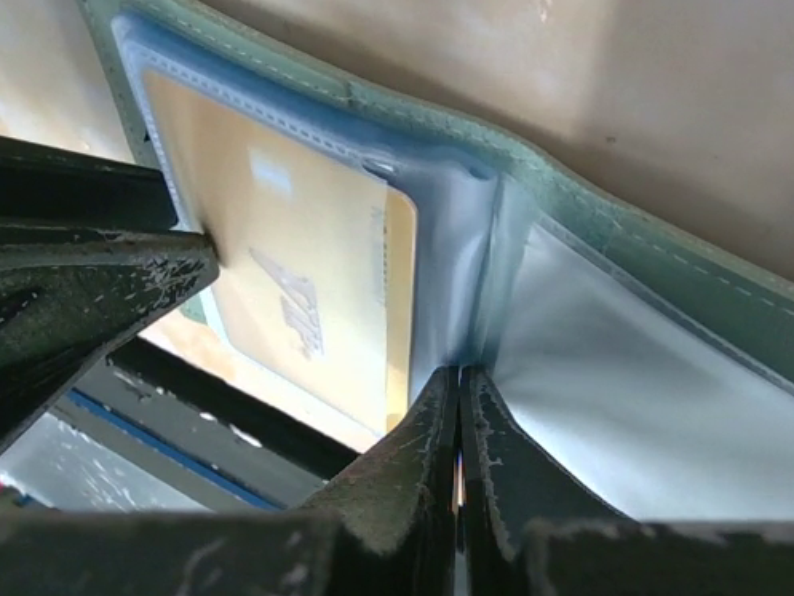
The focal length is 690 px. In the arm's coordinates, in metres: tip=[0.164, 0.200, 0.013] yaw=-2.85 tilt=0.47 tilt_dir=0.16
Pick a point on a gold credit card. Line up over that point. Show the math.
Gold credit card: at (307, 222)
Spot straight below the gripper: (466, 370)
Gap right in the picture ≈ -0.028 m
Gap up in the picture ≈ 0.039 m
Picture right, in the arm's axes = (cos(yaw), sin(yaw)) = (cos(-2.85), sin(-2.85)) = (-0.958, -0.287)
Picture up, in the arm's axes = (-sin(yaw), cos(yaw)) = (0.287, -0.958)
Move = gap right * picture right + gap up * picture up = -0.028 * (-0.958, -0.287) + 0.039 * (0.287, -0.958) = (0.038, -0.029) m
New position = tip + move = (0.164, 0.200) + (0.038, -0.029) = (0.202, 0.171) m
Length of the move = sqrt(0.038^2 + (-0.029)^2) = 0.048 m
Already lined up (within 0.02 m)? 0.048 >= 0.02, so no
